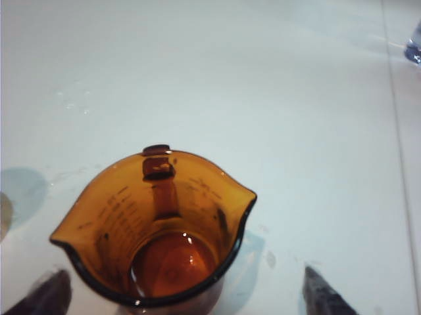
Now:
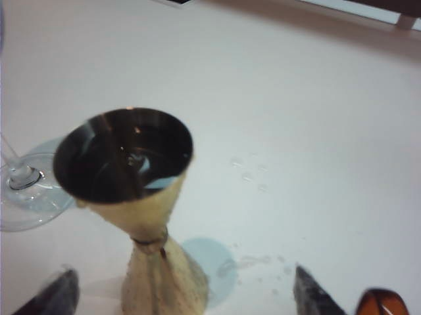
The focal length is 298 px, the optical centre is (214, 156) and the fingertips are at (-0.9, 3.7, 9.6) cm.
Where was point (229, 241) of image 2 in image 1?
[41, 165]
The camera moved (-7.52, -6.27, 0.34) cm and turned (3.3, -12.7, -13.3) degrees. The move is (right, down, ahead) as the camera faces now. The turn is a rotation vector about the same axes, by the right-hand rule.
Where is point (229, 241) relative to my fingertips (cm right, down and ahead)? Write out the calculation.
Match in image 1: (41, 165)
Lens distortion: small
Without the rotation = (41, 165) rotated by (-3.3, 12.7, 13.3) degrees = (120, 151)
Parallax in x = 120 − 229 = -109 px
Pixels from centre = 120 − 214 = -94 px
Depth = (focal length × move right − pixels from centre × move ahead) ÷ parallax = (298 × (-7.52) − (-94) × 0.34) ÷ (-109) = (-2240.96 − (-31.96)) ÷ (-109) = -2209 ÷ (-109) = 20.3 cm
Right of the camera = (x − centre x) × depth ÷ focal length = (229 − 214) × 20.3 ÷ 298 = 1.0 cm
Down from the camera = (y − centre y) × depth ÷ focal length = (241 − 156) × 20.3 ÷ 298 = 5.8 cm
From the fingertips = (right, down, depth) − fingertips = (1.0, 5.8, 20.3) − (-0.9, 3.7, 9.6) = (1.9, 2.1, 10.7) cm
Between the fingers? no
